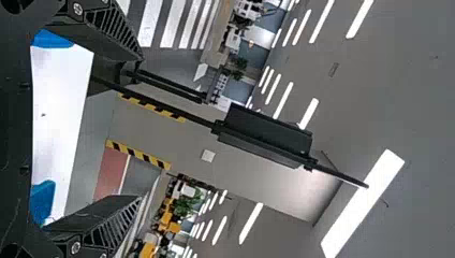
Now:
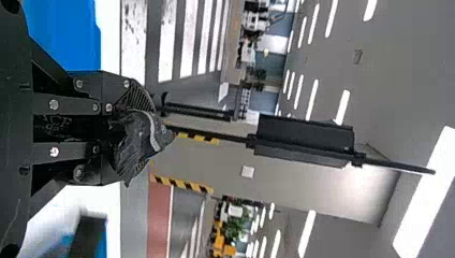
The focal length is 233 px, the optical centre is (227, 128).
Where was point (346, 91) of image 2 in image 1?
[315, 100]
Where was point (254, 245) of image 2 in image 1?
[200, 226]
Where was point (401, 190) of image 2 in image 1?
[339, 198]
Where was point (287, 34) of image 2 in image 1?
[275, 30]
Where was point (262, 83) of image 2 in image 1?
[241, 72]
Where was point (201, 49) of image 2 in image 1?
[187, 23]
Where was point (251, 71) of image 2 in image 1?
[233, 58]
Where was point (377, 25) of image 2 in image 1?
[357, 45]
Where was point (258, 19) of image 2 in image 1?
[250, 8]
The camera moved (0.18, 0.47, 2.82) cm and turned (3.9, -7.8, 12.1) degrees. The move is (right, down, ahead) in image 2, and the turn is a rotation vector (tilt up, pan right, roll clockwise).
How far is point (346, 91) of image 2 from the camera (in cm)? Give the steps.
Match in image 1: (315, 100)
Lens distortion: small
With the camera's turn undone = (315, 100) rotated by (-3.9, 7.8, -12.1) degrees = (345, 92)
Shift in x = 345 - 346 = -1 px, too small to triangulate
Estimated depth: about 409.7 cm
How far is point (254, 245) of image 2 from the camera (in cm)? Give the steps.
Match in image 1: (200, 226)
Lens distortion: small
With the camera's turn undone = (200, 226) rotated by (-3.9, 7.8, -12.1) degrees = (255, 245)
Shift in x = 255 - 254 = 1 px, too small to triangulate
Estimated depth: about 934.0 cm
